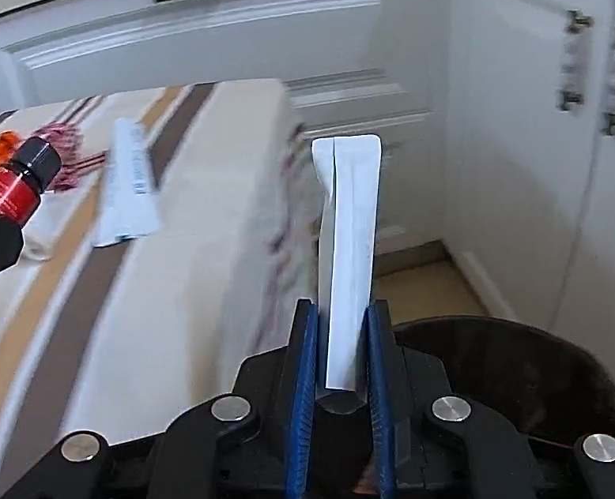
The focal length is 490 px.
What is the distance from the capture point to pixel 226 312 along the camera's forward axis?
236 mm

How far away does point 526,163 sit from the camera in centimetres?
64.1

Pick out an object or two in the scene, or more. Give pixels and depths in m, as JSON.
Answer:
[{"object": "long white wrapper", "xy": [351, 230], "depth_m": 0.141}, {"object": "black trash bin", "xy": [563, 364], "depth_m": 0.387}]

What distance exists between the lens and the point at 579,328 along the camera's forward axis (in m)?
0.589

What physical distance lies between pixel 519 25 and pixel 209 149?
457 mm

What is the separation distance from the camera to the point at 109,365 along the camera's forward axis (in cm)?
20.8

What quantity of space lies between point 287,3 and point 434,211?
535mm

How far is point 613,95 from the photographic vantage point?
397 mm

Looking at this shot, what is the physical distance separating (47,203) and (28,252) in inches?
2.73

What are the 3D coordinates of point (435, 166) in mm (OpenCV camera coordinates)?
(255, -164, 938)

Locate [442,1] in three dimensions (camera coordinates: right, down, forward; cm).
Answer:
(22.6, -42.0, 73.0)

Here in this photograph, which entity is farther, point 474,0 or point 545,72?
point 474,0

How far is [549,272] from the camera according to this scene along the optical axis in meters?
0.639

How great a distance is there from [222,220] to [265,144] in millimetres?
102

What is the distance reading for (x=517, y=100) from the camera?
0.617m

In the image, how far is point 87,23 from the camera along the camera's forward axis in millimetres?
645

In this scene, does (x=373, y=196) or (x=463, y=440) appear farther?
(x=373, y=196)

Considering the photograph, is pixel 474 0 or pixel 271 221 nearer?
pixel 271 221
